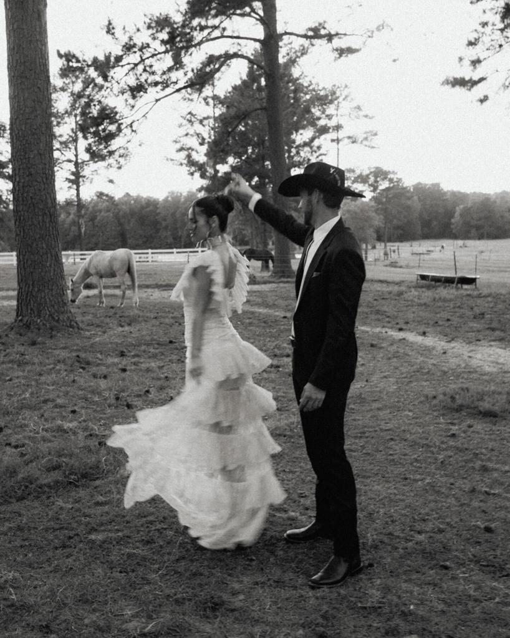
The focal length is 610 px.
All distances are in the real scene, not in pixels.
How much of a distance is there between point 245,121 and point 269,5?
12093 millimetres

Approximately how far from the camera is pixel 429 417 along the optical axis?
6445 mm

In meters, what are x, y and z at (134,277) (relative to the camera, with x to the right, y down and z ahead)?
(-3.07, -1.06, 15.43)

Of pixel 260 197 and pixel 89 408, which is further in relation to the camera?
pixel 89 408

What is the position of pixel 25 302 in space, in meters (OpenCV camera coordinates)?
(-3.89, -0.28, 10.25)

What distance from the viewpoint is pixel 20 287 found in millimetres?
10258

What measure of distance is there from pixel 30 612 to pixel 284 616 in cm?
127

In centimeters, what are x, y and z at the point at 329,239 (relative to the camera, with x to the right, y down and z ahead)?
(42, -45, 342)

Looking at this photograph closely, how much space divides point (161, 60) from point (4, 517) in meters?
17.6

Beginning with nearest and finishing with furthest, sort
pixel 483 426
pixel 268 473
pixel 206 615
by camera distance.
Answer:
pixel 206 615
pixel 268 473
pixel 483 426

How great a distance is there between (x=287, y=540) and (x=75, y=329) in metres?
7.46

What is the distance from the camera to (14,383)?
7.50 metres

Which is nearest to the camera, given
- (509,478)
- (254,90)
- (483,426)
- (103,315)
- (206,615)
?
(206,615)

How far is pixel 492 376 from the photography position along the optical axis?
815cm

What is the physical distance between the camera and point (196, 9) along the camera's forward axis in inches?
728

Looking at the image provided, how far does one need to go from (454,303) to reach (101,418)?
1039 centimetres

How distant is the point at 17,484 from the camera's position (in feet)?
15.1

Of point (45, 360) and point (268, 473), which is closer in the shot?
point (268, 473)

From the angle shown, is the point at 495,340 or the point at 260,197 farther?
the point at 495,340

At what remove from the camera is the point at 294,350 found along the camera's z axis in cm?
373

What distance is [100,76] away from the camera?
58.2 ft

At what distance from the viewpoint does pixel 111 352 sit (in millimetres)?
9367

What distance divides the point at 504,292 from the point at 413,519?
1329cm
